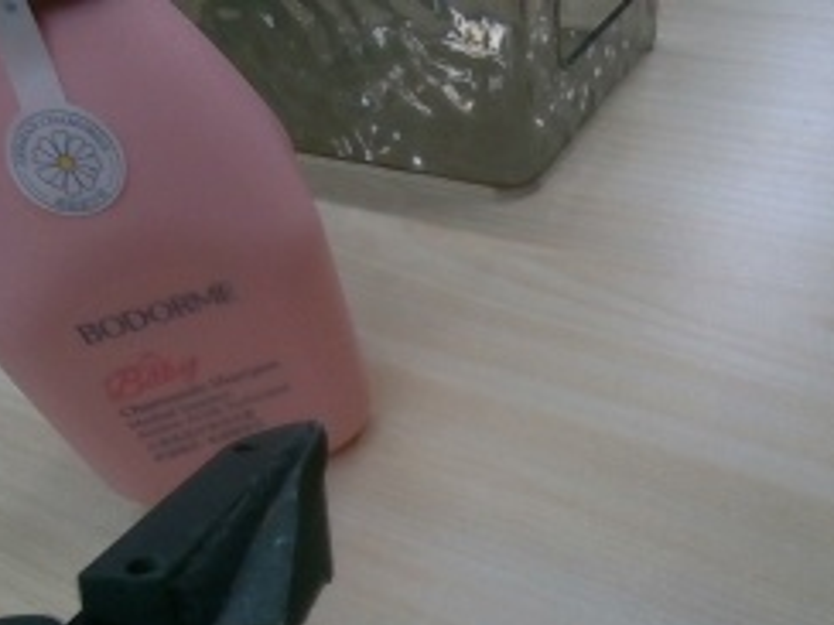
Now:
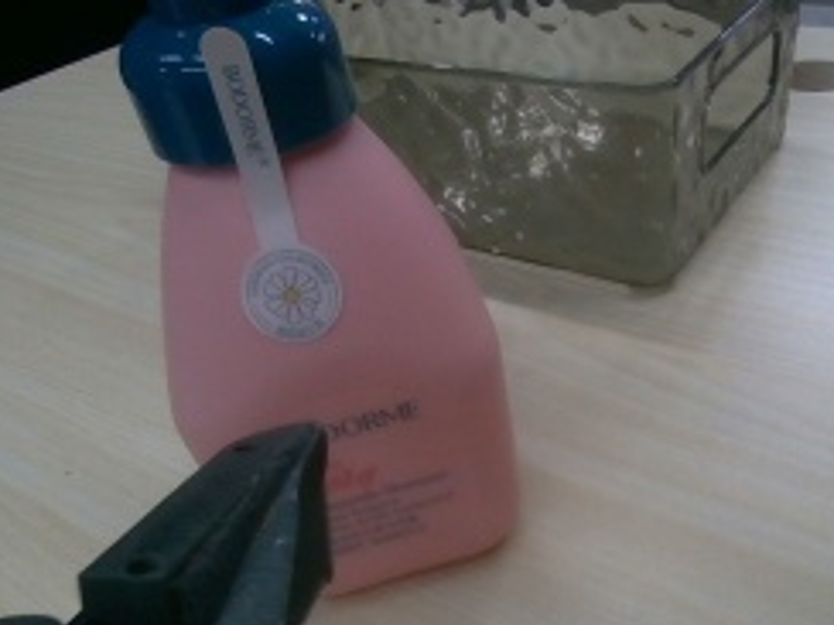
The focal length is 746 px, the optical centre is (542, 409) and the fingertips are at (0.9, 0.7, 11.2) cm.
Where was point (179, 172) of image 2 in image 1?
out of view
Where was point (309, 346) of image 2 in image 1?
[94, 220]
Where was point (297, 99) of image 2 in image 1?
out of view
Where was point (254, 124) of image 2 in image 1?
out of view
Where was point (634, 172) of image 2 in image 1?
[488, 73]
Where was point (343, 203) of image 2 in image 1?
[114, 57]
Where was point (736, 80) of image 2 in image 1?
out of view
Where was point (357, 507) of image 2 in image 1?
[184, 403]
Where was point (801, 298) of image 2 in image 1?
[669, 195]
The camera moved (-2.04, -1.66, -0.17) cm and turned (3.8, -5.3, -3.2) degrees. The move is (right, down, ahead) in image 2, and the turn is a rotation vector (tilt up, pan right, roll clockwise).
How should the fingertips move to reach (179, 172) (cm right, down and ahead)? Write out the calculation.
Match in image 1: out of view, so can't triangulate
Estimated depth ≈ 13.2 cm
Right of the camera = (x - centre x) * depth / focal length = (179 - 542) * 13.2 / 746 = -6.4 cm
Down from the camera = (y - centre y) * depth / focal length = (172 - 409) * 13.2 / 746 = -4.2 cm
From the fingertips = (right, down, depth) - fingertips = (-6.4, -4.2, 13.2) - (0.9, 0.7, 11.2) = (-7.3, -4.9, 2.0) cm
Between the fingers? no
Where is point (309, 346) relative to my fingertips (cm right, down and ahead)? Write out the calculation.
Match in image 1: (94, 220)
Lens distortion: small
With the camera's turn undone = (94, 220) rotated by (-3.8, 5.3, 3.2) degrees = (198, 258)
Disparity in x = 198 - 309 = -111 px
Pixels from centre = 198 - 542 = -344 px
Depth = (focal length * move right - pixels from centre * move ahead) / disparity = (746 * (-2.04) - (-344) * (-0.17)) / (-111) = (-1521.84 - 58.48) / (-111) = -1580.32 / (-111) = 14.2 cm
Right of the camera = (x - centre x) * depth / focal length = (309 - 542) * 14.2 / 746 = -4.4 cm
Down from the camera = (y - centre y) * depth / focal length = (346 - 409) * 14.2 / 746 = -1.2 cm
From the fingertips = (right, down, depth) - fingertips = (-4.4, -1.2, 14.2) - (0.9, 0.7, 11.2) = (-5.3, -1.9, 3.0) cm
Between the fingers? no
